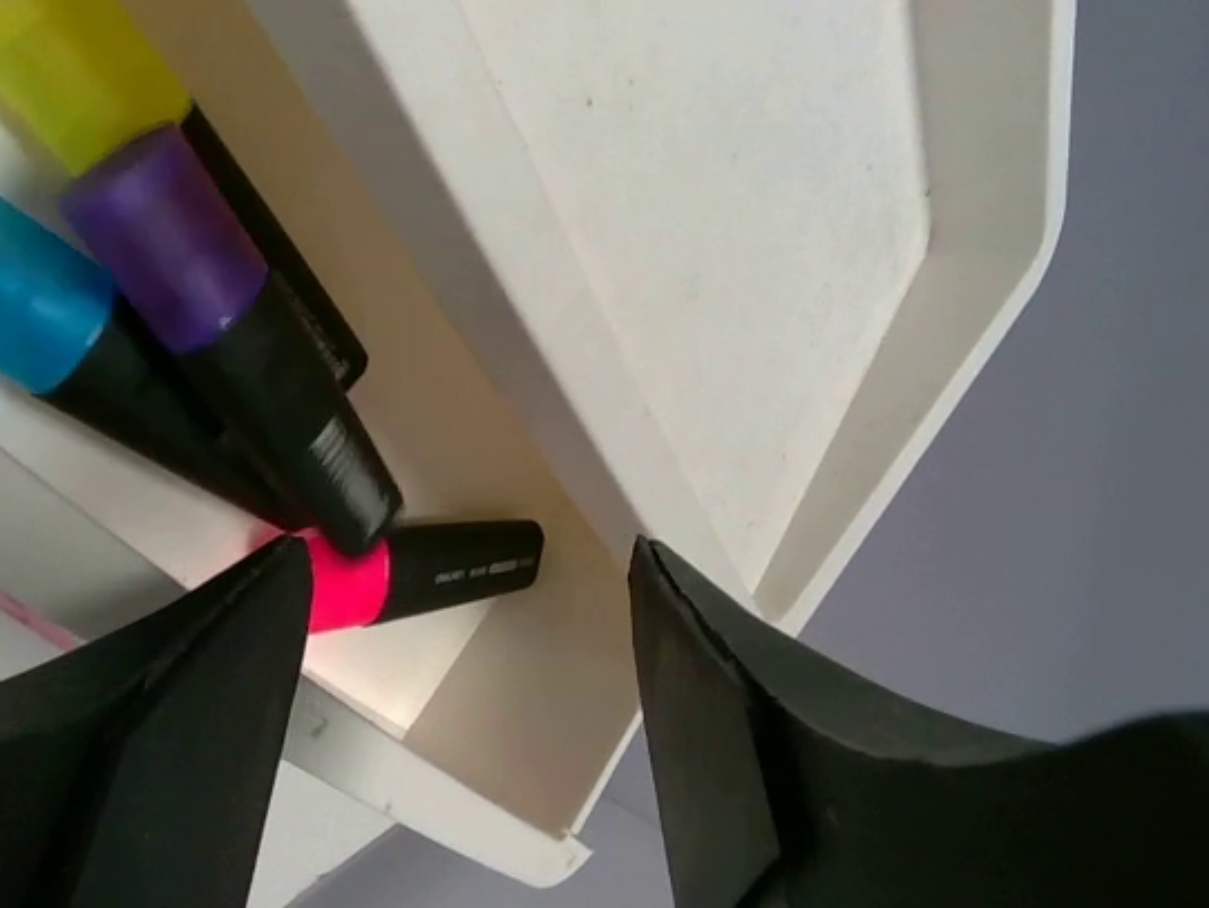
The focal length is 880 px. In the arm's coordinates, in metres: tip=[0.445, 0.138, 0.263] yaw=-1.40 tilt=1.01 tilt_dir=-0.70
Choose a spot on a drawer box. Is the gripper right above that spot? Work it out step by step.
Drawer box: pixel (322, 34)
Going straight down, the gripper lands at: (231, 471)
Gap right in the image ≈ -0.023 m (measured parallel to the ground, though from here the point appears right of the landing spot)
Gap up in the image ≈ 0.079 m
Image right, in the arm's axes = (cos(yaw), sin(yaw)) = (cos(-1.40), sin(-1.40)) = (0.170, -0.985)
Image up, in the arm's axes = (-sin(yaw), cos(yaw)) = (0.985, 0.170)
Move = gap right × image right + gap up × image up = -0.023 × (0.170, -0.985) + 0.079 × (0.985, 0.170) = (0.074, 0.036) m
Goal = tip + move = (0.445, 0.138) + (0.074, 0.036) = (0.519, 0.174) m
Length of the move = √(0.074² + 0.036²) = 0.082 m
Lined up (within 0.02 m)? 0.082 ≥ 0.02, so no
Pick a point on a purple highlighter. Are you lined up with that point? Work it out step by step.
Purple highlighter: pixel (150, 213)
Going straight down, the gripper lands at: (231, 471)
Gap right in the image ≈ -0.019 m
Gap up in the image ≈ 0.055 m
Image right, in the arm's axes = (cos(yaw), sin(yaw)) = (cos(-1.40), sin(-1.40)) = (0.170, -0.985)
Image up, in the arm's axes = (-sin(yaw), cos(yaw)) = (0.985, 0.170)
Move = gap right × image right + gap up × image up = -0.019 × (0.170, -0.985) + 0.055 × (0.985, 0.170) = (0.051, 0.028) m
Goal = tip + move = (0.445, 0.138) + (0.051, 0.028) = (0.496, 0.166) m
Length of the move = √(0.051² + 0.028²) = 0.058 m
Lined up (within 0.02 m)? 0.058 ≥ 0.02, so no
